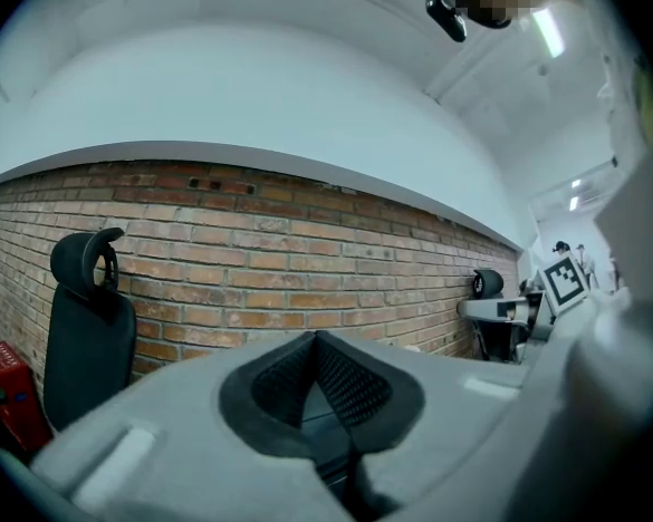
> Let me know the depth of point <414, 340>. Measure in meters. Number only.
0.643
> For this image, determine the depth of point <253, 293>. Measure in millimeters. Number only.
449
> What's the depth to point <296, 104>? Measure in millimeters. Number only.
431
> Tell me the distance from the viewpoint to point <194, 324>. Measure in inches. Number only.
14.7
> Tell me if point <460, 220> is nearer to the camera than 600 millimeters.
no
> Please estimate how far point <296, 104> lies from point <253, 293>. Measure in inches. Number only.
24.9
